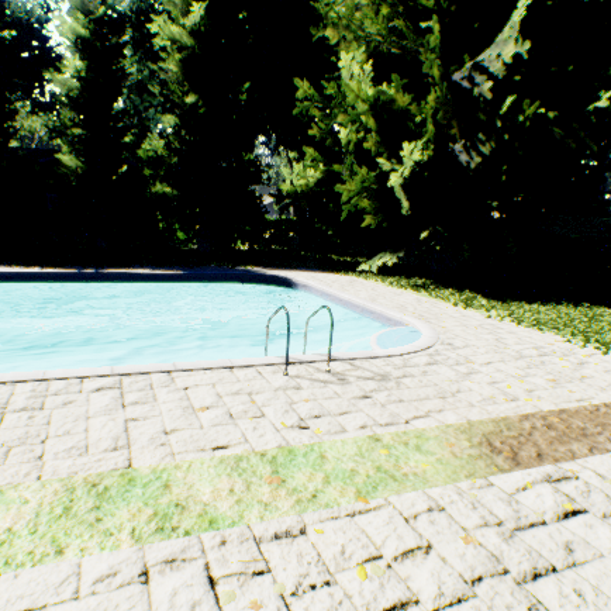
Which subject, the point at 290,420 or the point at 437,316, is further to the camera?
the point at 437,316

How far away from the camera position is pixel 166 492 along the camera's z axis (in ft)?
11.5

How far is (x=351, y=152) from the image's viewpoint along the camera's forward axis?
18.0m

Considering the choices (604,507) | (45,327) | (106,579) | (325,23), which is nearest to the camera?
(106,579)

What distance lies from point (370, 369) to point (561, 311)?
8.75 metres

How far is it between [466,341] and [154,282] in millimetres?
10704

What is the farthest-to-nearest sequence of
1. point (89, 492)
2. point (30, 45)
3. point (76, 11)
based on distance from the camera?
1. point (30, 45)
2. point (76, 11)
3. point (89, 492)

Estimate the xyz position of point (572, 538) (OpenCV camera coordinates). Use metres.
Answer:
(1.99, 1.76, 3.43)

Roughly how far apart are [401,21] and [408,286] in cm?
939

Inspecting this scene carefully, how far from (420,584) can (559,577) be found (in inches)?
38.3

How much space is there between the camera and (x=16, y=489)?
3349 millimetres

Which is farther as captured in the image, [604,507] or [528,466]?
[528,466]

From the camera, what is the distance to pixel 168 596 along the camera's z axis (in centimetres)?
252

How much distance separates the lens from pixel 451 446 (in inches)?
185

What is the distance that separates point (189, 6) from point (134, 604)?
25.1m

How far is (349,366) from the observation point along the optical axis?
7013mm

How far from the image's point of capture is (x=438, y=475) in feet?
13.6

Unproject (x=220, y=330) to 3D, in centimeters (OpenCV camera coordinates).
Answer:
(-322, 97, 1655)

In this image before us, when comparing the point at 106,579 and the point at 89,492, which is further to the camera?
the point at 89,492

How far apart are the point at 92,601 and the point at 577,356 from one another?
8.80 metres

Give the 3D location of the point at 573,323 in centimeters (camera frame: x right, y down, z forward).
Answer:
(655, 48, 1157)

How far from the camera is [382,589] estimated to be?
2.75 m

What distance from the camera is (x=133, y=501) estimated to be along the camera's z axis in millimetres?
3343
